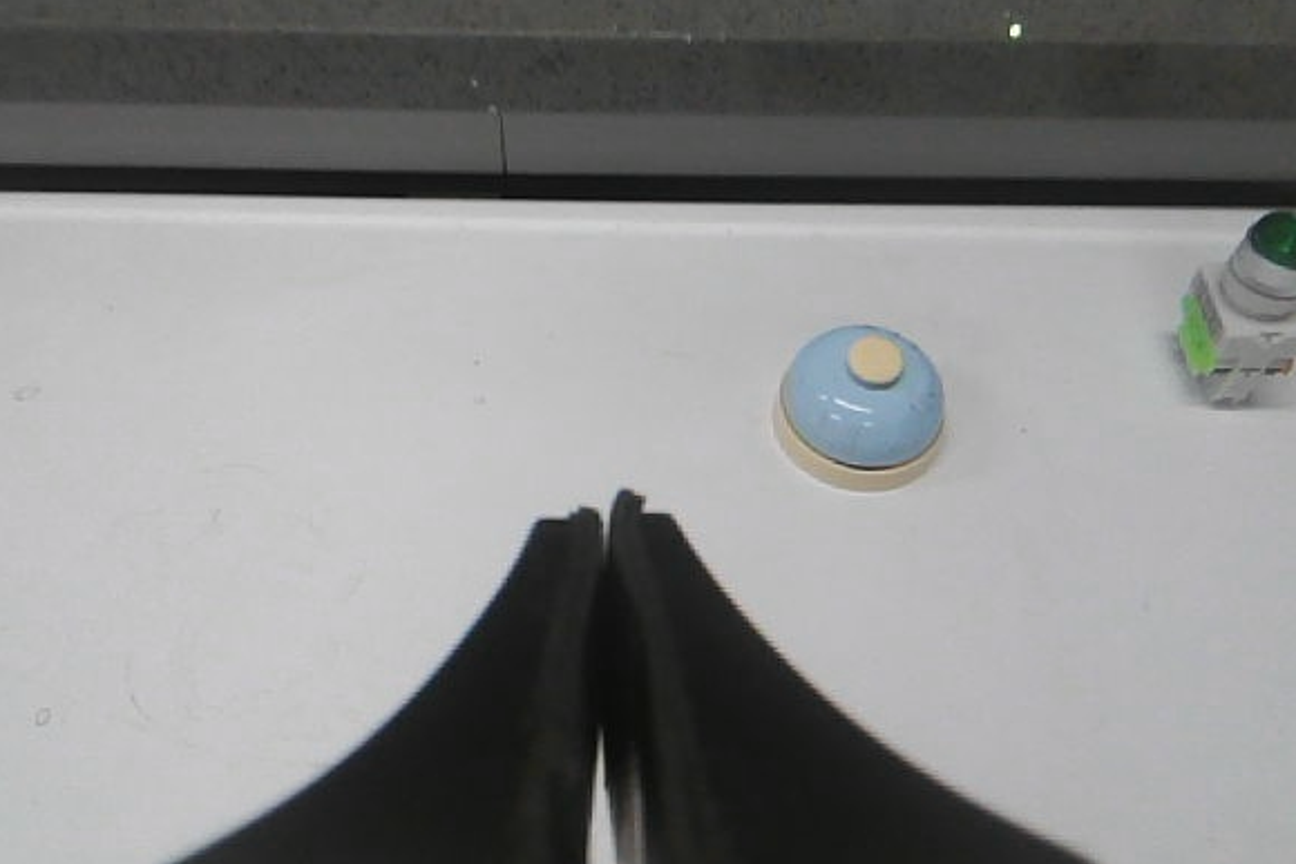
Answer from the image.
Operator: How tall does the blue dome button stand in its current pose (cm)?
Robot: It stands 4.1 centimetres high.
